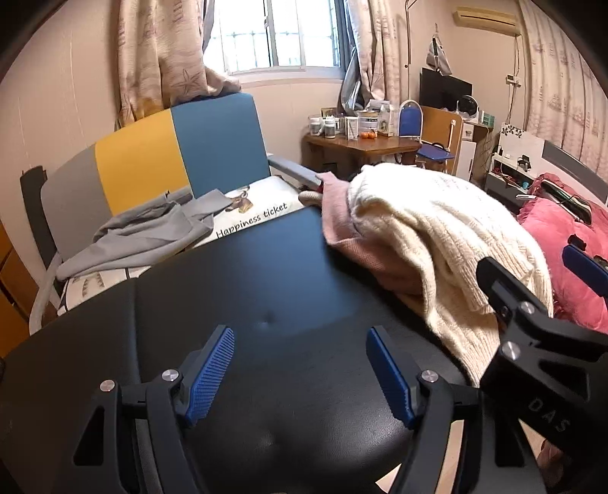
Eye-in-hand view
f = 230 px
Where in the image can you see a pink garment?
x=338, y=213
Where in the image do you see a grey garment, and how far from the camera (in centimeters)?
x=144, y=236, 71.6 cm
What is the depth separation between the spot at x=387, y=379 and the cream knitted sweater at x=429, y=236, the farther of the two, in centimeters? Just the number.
22.2
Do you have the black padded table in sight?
Yep
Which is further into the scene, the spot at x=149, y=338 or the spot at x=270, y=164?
spot at x=270, y=164
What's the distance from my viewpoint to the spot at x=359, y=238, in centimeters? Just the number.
41.6
